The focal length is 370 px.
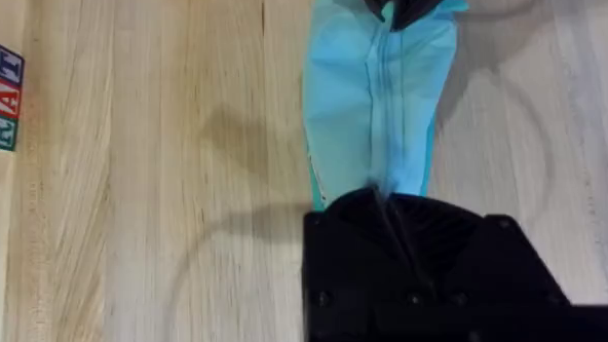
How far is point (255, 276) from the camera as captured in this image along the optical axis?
28.4cm

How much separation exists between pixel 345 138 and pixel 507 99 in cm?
15.3

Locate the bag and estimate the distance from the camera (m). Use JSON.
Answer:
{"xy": [375, 100], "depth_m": 0.213}

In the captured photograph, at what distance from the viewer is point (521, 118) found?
0.28 metres

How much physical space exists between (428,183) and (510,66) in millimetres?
111

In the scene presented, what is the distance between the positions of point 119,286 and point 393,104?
0.822 feet

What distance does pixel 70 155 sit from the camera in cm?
32.3

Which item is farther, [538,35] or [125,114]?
[125,114]

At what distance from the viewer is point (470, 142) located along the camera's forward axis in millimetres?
284

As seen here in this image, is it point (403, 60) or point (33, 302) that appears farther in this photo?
point (33, 302)

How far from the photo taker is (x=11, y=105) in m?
0.33

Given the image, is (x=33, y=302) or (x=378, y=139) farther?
(x=33, y=302)

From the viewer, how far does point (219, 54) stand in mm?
323

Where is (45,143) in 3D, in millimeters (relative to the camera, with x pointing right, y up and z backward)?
(-230, 25, -329)

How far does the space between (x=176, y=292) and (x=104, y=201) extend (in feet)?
0.33

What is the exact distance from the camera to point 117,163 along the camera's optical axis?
1.035 ft

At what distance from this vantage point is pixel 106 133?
323mm

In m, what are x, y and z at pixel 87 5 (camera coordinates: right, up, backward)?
(-0.205, 0.156, -0.351)
